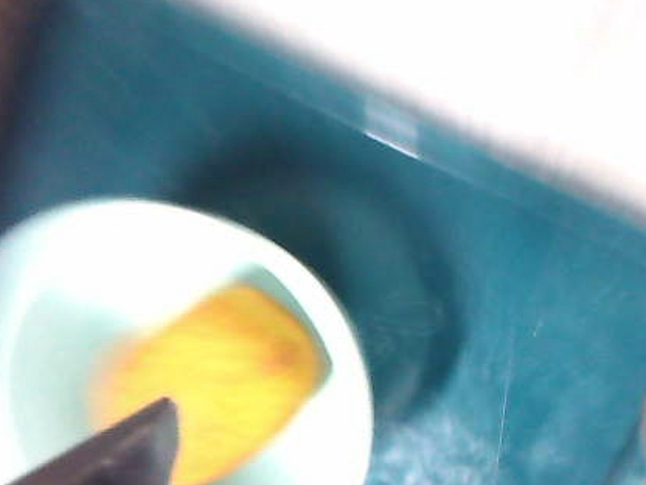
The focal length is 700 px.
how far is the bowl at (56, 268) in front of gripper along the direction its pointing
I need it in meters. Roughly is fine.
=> About 0.09 meters.
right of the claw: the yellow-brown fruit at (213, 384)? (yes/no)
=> No
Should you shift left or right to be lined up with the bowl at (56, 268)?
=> That's left.
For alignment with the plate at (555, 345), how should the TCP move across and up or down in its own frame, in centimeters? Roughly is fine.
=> Aligning the claw with the plate at (555, 345) in the gripper's frame takes 5 centimeters to the right and 4 centimeters down.
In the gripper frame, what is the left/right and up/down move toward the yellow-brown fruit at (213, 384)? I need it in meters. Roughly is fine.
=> Go 0.06 meters to the left and 0.04 meters down.
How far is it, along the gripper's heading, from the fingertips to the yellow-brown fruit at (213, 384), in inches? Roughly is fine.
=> Close to 3 inches.
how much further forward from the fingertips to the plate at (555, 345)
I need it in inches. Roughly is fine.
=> Approximately 4 inches.
